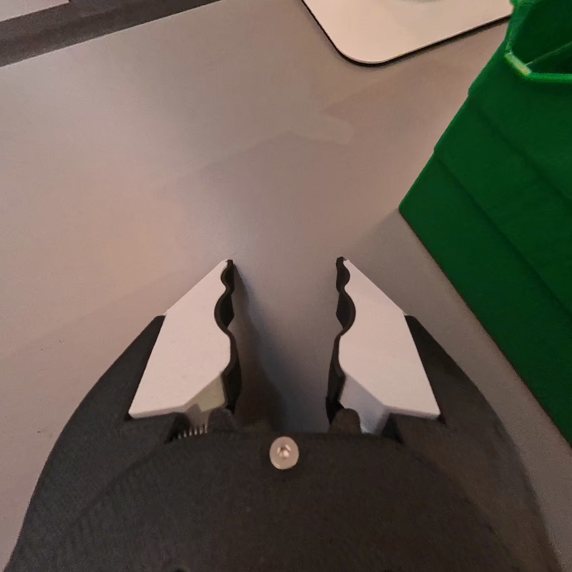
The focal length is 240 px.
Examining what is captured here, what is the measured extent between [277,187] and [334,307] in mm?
91

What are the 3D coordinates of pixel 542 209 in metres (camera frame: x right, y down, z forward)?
(0.093, -0.028, 0.087)

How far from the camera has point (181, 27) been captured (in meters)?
0.199

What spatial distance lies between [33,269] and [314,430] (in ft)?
0.636

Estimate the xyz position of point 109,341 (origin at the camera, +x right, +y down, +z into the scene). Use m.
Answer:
(-0.102, 0.032, 0.139)

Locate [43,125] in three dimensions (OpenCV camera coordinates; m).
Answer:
(-0.174, -0.115, 0.172)

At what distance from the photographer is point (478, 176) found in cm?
10.2

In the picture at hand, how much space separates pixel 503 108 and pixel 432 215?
60mm

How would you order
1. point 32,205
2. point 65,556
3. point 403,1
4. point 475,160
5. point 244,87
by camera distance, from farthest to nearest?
point 403,1, point 244,87, point 32,205, point 475,160, point 65,556

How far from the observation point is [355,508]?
0.042 metres

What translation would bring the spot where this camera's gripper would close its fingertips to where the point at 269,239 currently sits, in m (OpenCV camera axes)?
(-0.011, -0.015, 0.007)

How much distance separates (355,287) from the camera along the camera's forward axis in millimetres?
106

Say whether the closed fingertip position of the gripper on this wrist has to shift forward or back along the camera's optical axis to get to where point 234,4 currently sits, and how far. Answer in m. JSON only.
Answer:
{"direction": "forward", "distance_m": 0.055}

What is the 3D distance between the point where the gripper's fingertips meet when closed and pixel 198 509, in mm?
123

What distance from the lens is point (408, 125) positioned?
0.183 m

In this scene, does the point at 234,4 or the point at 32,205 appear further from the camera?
the point at 234,4

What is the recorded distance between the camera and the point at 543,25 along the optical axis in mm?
78

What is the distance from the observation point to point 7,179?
16.1cm

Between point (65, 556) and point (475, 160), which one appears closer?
point (65, 556)

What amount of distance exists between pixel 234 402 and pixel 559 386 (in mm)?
166

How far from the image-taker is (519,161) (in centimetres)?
8.6

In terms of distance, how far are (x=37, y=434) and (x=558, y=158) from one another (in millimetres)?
253

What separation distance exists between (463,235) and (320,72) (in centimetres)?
17.2

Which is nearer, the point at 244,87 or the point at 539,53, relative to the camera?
the point at 539,53

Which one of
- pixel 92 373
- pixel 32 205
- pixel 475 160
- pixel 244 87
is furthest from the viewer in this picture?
pixel 244 87

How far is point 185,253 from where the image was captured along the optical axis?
0.154m

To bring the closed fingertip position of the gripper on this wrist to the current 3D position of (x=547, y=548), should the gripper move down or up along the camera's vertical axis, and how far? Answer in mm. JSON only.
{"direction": "down", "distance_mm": 60}
